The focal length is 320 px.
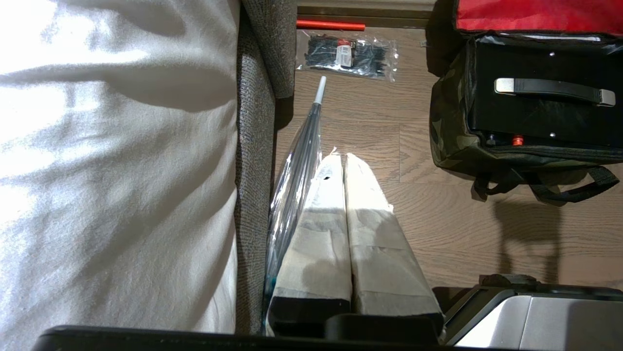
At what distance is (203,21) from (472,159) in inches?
20.45

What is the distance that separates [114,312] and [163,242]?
1.97 inches

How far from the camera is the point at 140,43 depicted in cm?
16.6

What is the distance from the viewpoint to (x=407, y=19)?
719 millimetres

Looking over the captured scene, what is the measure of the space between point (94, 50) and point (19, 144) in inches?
1.97

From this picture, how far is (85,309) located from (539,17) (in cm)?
73.2

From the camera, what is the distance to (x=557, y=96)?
538 mm

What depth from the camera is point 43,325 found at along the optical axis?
0.121 meters

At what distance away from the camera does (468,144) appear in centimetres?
54.4

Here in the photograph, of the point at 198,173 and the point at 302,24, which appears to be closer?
the point at 198,173

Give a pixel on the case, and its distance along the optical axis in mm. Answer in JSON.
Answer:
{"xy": [535, 117], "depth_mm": 535}

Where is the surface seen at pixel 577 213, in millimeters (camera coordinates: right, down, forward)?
(547, 70, 648)

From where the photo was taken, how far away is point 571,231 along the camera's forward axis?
0.640m

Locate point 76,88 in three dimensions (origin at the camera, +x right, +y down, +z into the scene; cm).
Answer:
(-10.0, -3.8, 13.4)

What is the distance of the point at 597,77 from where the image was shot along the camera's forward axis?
54.9 centimetres

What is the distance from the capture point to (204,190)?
0.803 feet

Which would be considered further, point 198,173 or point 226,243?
point 226,243
